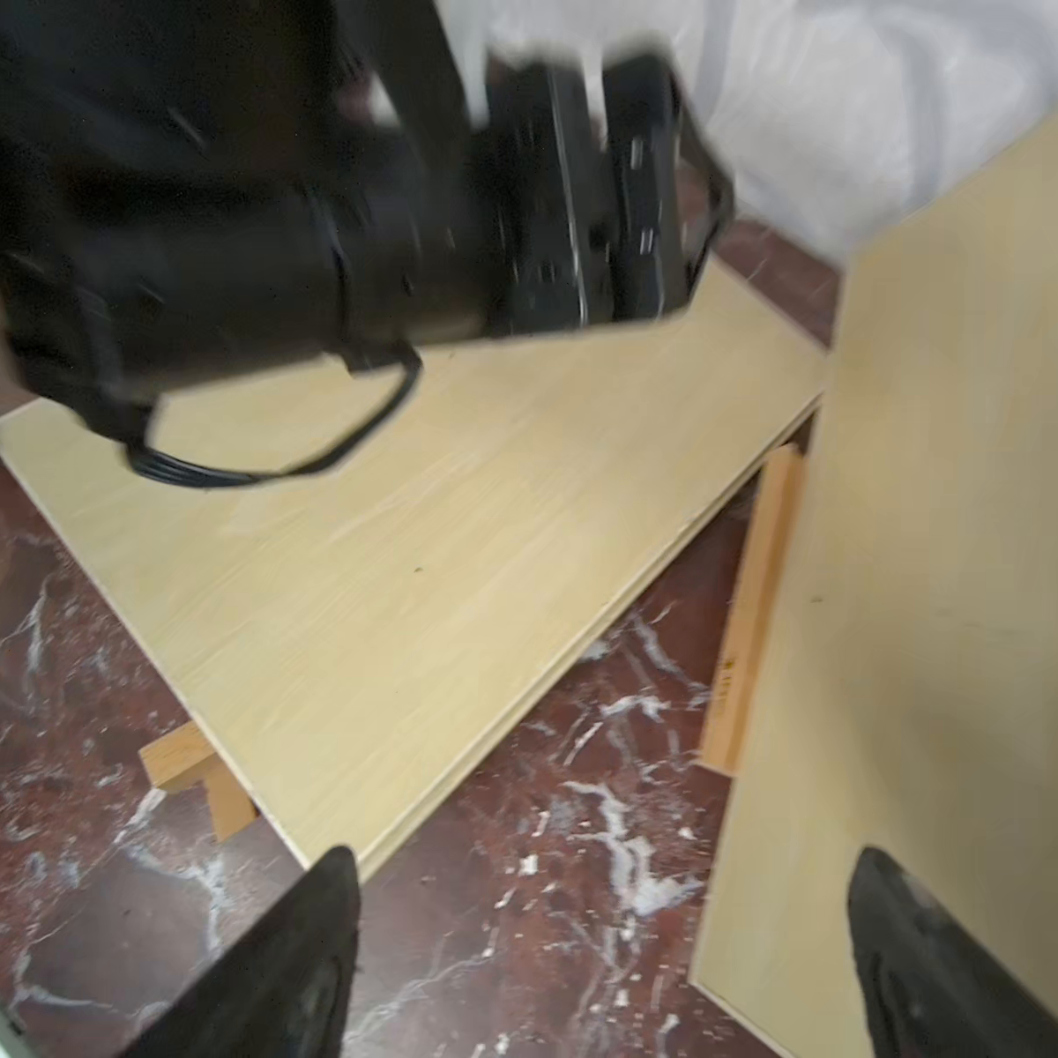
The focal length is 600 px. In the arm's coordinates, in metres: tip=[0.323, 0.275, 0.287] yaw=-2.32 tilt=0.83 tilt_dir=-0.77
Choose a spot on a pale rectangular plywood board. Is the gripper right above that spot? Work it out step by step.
Pale rectangular plywood board: at (357, 614)
Spot straight below the gripper: (592, 802)
Error right in the image: about -0.124 m
Error up in the image: about 0.085 m
Image right, in the arm's axes = (cos(yaw), sin(yaw)) = (cos(-2.32), sin(-2.32)) = (-0.681, -0.732)
Image up, in the arm's axes = (-sin(yaw), cos(yaw)) = (0.732, -0.681)
Move = error right * image right + error up * image up = -0.124 * (-0.681, -0.732) + 0.085 * (0.732, -0.681) = (0.147, 0.033) m
New position = tip + move = (0.323, 0.275) + (0.147, 0.033) = (0.470, 0.308) m
Length of the move = sqrt(0.147^2 + 0.033^2) = 0.151 m
Lined up (within 0.02 m)? 0.151 >= 0.02, so no
